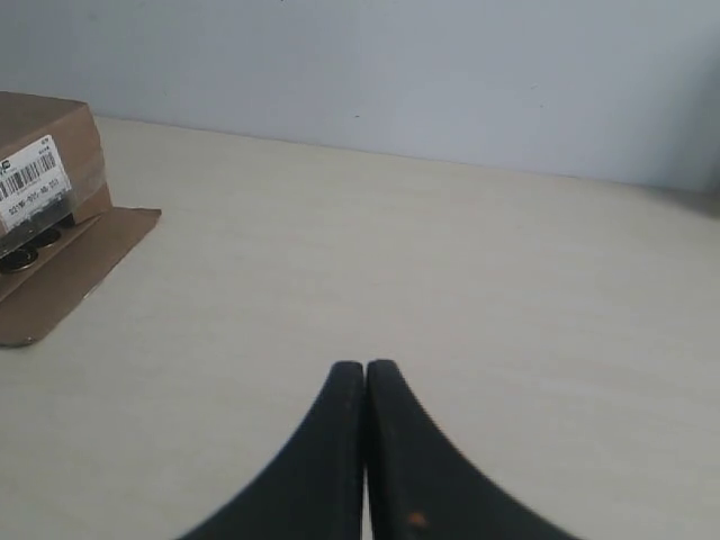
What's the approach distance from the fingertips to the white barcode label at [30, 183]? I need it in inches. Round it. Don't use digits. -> Twelve inches
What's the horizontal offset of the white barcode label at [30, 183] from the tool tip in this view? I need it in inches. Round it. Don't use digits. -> Left nine inches
